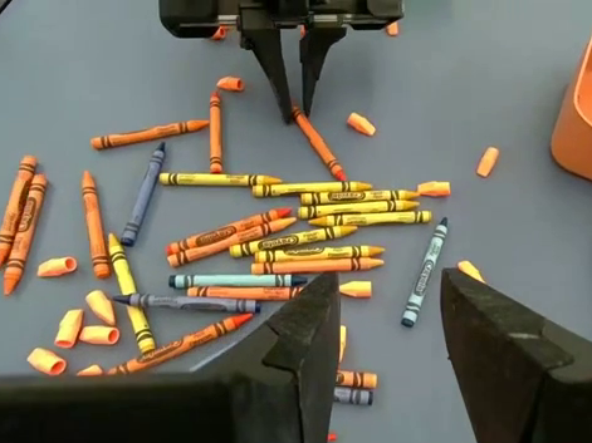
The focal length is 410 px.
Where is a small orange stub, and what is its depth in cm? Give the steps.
Position in the image: (47, 363)
Edges: (30, 354), (63, 370)
Apparent size = √((63 − 30)² + (370 − 354)²) = 37 px
Real size ≈ 2.2 cm
Distance = focal length × real size ÷ apparent size = 410 × 2.2 ÷ 37 = 24.4 cm
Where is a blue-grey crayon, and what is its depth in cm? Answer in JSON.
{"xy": [192, 303], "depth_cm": 26.4}
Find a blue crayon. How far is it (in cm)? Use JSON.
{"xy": [439, 237], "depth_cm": 30.2}
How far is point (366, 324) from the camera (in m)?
0.272
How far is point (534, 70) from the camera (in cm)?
40.5
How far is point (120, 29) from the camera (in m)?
0.394
